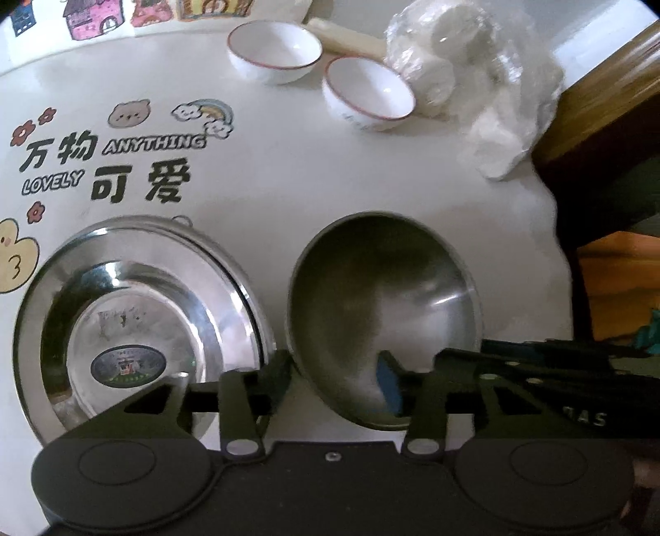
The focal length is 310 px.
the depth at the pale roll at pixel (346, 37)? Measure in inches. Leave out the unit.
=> 10.5
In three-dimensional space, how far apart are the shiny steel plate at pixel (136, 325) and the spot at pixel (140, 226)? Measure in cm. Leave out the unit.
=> 6.1
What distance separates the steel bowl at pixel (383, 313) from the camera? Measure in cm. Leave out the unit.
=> 18.1
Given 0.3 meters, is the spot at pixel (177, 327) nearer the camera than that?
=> yes
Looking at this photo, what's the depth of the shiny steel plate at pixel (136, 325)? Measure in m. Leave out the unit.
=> 0.161
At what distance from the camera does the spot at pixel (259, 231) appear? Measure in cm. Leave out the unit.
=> 21.1
